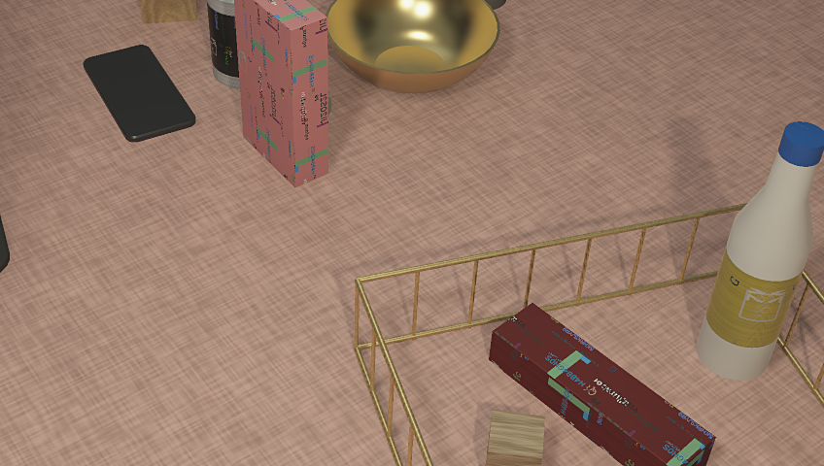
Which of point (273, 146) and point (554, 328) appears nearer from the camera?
point (554, 328)

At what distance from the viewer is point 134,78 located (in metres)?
1.23

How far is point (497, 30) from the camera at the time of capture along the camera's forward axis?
1.24m

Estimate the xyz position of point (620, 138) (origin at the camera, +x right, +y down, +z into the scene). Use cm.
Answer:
(20.9, -9.5, 120.7)

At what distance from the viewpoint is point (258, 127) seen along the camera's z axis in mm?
1142

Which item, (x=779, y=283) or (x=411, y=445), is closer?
(x=411, y=445)

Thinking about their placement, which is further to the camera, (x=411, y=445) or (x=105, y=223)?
(x=105, y=223)

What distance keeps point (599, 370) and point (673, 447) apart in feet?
0.28

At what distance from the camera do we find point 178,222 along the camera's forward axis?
1.09 m

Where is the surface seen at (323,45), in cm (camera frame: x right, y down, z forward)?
(-7.7, -16.3, 104.4)

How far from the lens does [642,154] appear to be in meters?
1.19

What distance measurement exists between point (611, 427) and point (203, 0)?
72.7 centimetres

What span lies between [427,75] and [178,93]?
0.26m

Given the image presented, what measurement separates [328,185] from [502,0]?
0.37m

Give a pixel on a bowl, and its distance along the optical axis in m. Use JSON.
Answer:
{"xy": [412, 41], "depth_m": 1.309}

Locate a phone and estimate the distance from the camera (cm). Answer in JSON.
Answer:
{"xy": [139, 93], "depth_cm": 121.5}

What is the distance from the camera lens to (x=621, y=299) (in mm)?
1041

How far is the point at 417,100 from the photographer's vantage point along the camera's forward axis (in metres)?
1.24

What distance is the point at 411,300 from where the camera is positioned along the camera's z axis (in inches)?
40.55
